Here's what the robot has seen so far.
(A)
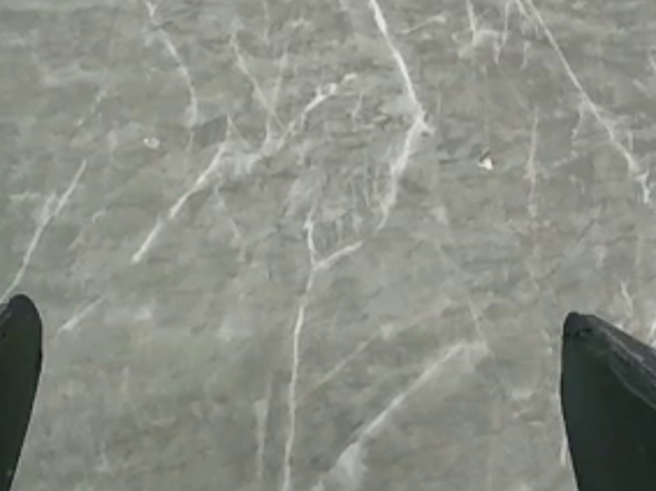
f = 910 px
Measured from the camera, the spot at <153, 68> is 0.46 m away.
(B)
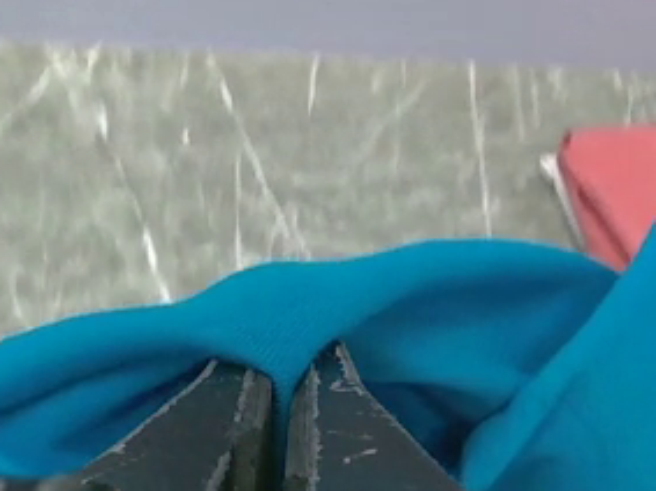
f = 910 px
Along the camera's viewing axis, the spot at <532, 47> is 0.82 m out.
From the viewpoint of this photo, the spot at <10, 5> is 0.64 m away.
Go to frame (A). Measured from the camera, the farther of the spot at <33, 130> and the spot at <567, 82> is the spot at <567, 82>.
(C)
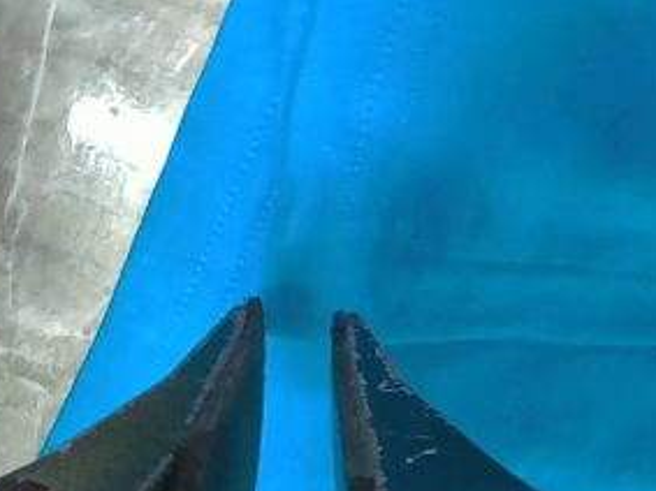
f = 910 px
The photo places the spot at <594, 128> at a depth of 0.15 m.
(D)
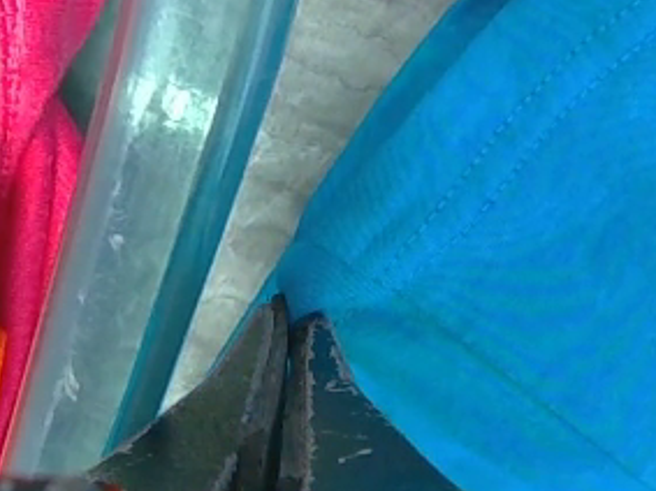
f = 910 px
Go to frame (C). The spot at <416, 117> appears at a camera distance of 0.15 m.
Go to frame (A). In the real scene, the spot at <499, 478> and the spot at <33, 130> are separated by 0.27 m, point to point.
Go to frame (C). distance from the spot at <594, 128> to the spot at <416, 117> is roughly 0.03 m
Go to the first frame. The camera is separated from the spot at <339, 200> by 0.45 m.
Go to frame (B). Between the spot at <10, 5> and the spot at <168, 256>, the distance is 0.22 m.
